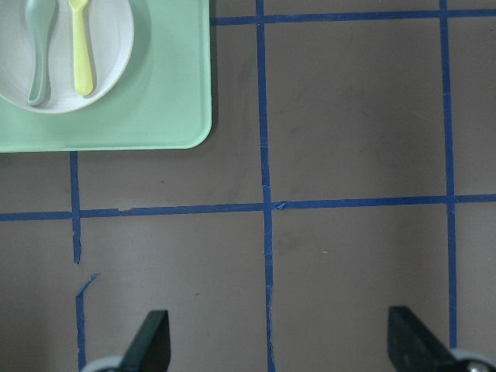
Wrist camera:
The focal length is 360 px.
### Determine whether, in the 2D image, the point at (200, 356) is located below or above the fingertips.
below

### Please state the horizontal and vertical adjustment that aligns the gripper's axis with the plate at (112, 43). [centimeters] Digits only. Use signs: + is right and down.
-19, -21

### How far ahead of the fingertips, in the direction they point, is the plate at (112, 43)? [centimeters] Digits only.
31

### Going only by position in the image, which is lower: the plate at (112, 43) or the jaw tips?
the jaw tips

